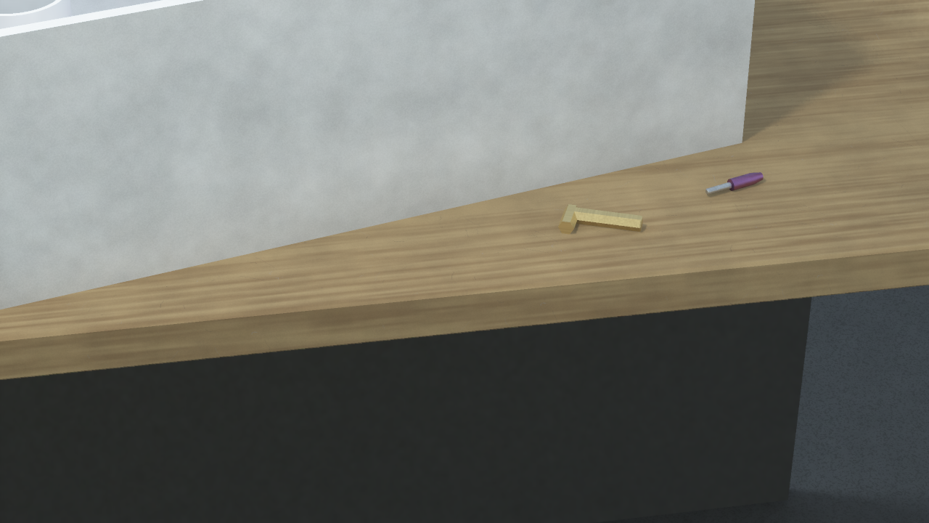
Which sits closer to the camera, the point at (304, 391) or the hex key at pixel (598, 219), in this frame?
The hex key at pixel (598, 219), I think.

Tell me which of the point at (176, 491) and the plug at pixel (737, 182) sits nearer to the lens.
The plug at pixel (737, 182), by the look of it.

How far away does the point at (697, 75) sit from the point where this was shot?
Its depth is about 1.29m.

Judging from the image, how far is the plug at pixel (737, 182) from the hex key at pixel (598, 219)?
0.10m or so.

